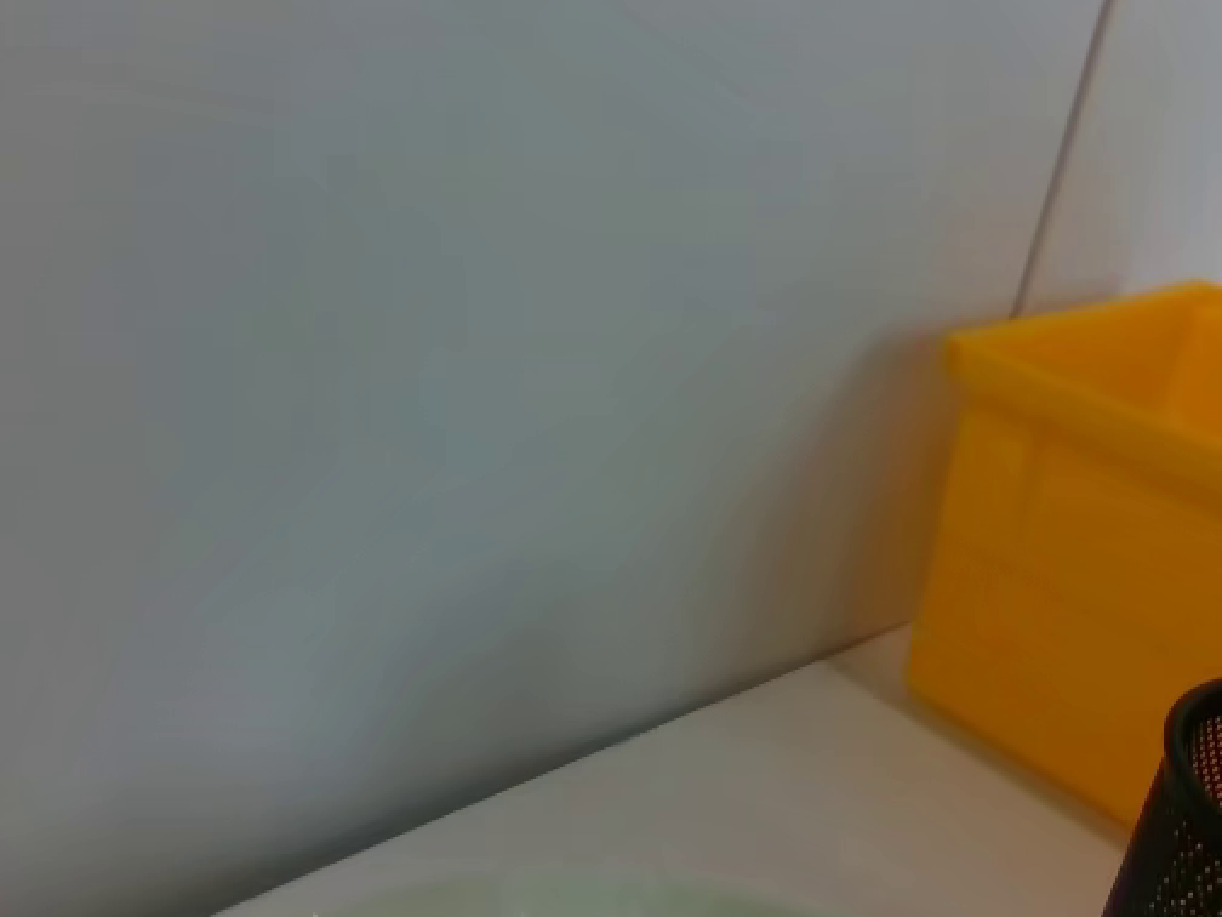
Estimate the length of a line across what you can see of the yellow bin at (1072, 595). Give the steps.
True size: about 13.9 cm
Edge pixels: (1065, 314), (1065, 784)
Apparent size = 784 - 314 = 470 px
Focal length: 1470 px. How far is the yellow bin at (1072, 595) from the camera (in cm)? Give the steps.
Distance = focal length * true size / apparent size = 1470 * 13.9 / 470 = 43.5 cm
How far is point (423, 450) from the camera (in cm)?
33.2
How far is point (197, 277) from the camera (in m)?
0.278
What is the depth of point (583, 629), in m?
0.399
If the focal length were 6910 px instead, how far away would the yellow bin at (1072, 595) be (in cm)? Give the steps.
Distance = focal length * true size / apparent size = 6910 * 13.9 / 470 = 204.4 cm
